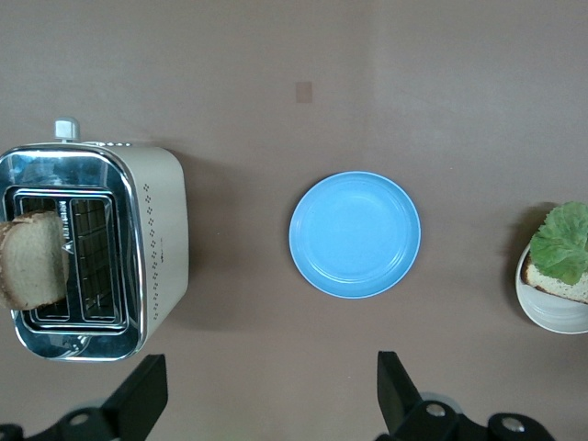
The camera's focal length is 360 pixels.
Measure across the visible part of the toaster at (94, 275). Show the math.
Real size ≈ 25.1 cm
Edges: (94, 142), (94, 360)
Size in pixels = 360 − 142 = 218 px
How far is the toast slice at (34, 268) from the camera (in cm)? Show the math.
Real size ≈ 10.2 cm
Edges: (34, 211), (34, 308)
Size in pixels = 308 − 211 = 97 px
Distance from the camera = focal length × real size ÷ size in pixels = 360 × 10.2 ÷ 97 = 37.9 cm
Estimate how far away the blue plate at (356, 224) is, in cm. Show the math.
Real size ≈ 19.9 cm
Edges: (289, 234), (420, 234)
Size in pixels = 420 − 289 = 131 px
Distance from the camera = focal length × real size ÷ size in pixels = 360 × 19.9 ÷ 131 = 54.7 cm
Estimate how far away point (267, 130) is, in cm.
53.0
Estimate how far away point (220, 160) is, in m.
0.539
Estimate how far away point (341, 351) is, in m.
0.607
